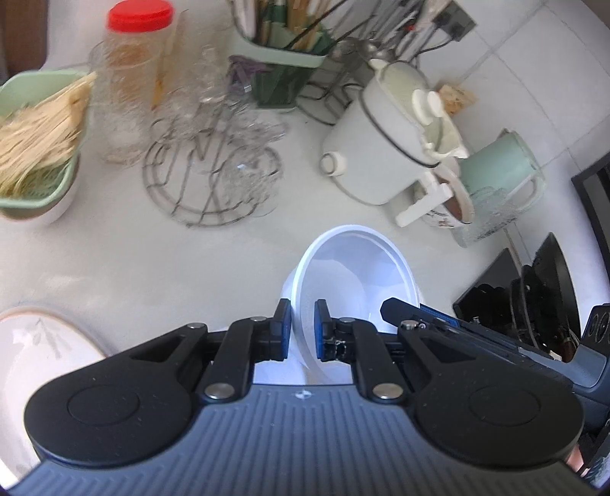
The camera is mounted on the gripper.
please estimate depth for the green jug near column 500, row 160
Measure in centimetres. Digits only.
55.0
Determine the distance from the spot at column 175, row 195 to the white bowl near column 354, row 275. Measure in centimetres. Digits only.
23.5
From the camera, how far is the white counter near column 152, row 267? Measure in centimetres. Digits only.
27.7
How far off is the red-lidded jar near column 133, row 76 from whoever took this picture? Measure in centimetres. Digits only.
21.4
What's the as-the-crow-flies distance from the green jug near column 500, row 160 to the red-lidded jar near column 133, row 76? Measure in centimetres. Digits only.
72.1
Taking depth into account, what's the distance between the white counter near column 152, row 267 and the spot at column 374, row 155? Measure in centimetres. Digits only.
32.3
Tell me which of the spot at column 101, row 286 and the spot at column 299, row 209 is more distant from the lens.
spot at column 299, row 209
